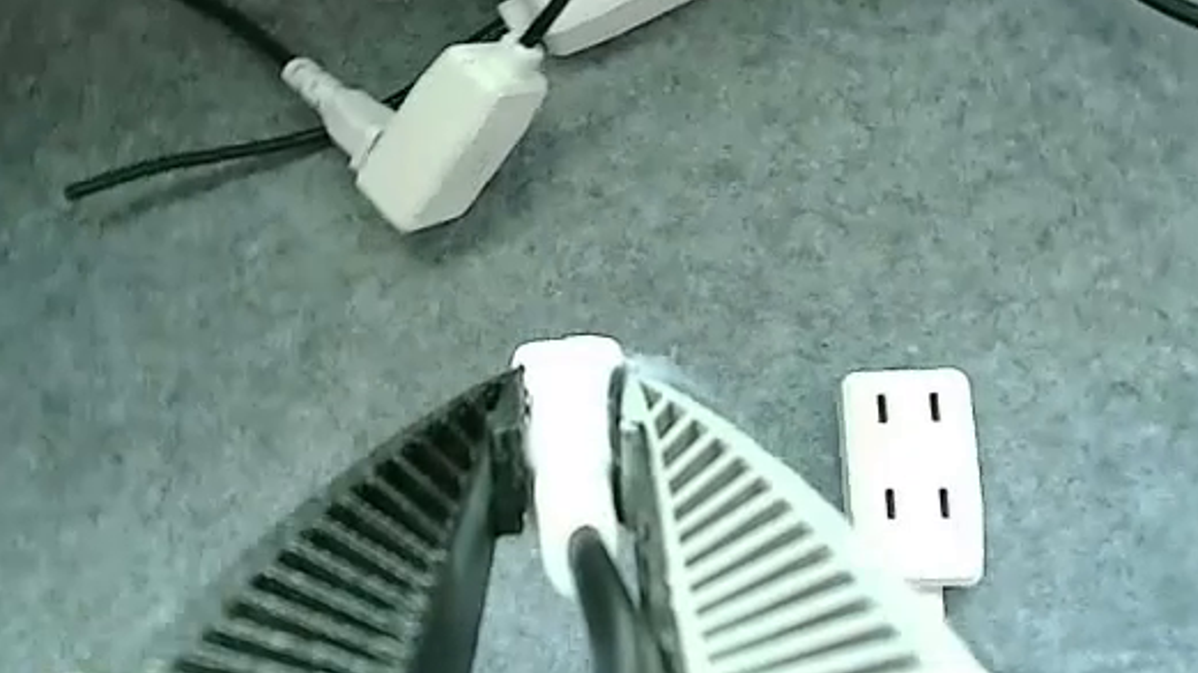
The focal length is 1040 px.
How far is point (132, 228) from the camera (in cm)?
29.1
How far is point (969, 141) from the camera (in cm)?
27.7
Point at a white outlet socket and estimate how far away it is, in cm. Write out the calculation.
Location: (911, 474)
Opposite edges: (845, 485), (980, 475)
Size in the image = √((980 − 845)² + (485 − 475)²) = 135 px
Actual size ≈ 3.0 cm
Depth = focal length × actual size ÷ size in the image = 1040 × 3.0 ÷ 135 = 23.1 cm
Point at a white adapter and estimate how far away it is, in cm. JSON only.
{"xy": [449, 136], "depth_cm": 25.2}
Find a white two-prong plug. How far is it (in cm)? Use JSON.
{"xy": [566, 393], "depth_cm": 13.3}
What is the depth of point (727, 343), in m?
0.269
